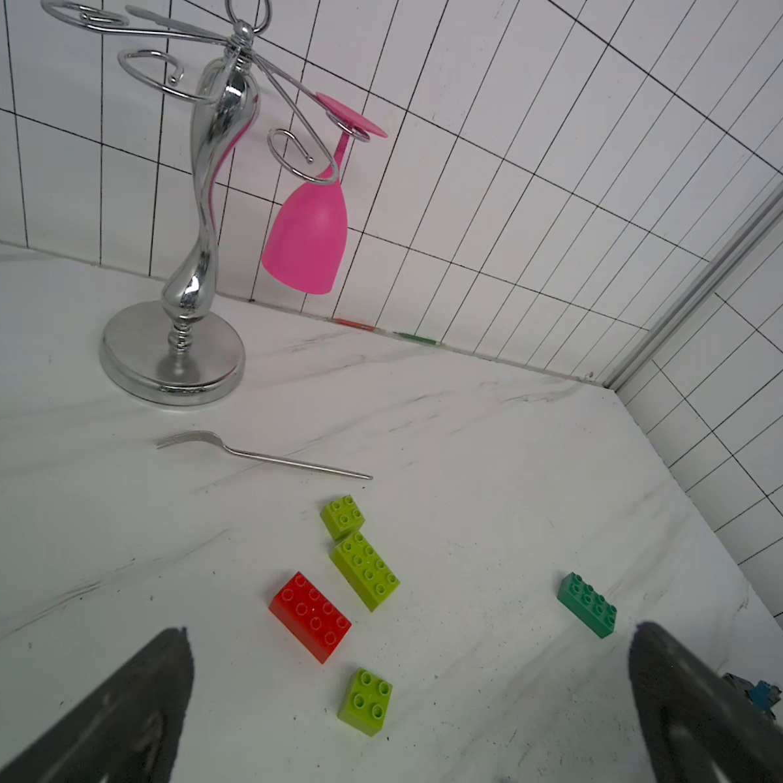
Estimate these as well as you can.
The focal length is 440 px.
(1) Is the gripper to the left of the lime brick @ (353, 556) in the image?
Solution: no
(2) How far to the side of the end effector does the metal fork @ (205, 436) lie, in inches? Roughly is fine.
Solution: 8 left
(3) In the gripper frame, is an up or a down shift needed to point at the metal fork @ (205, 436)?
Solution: down
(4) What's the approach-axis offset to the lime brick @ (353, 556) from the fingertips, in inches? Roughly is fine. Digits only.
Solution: 9
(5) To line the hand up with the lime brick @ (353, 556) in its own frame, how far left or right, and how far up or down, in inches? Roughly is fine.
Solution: 2 left / 9 down
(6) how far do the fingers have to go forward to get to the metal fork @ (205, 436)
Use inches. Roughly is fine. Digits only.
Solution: 12
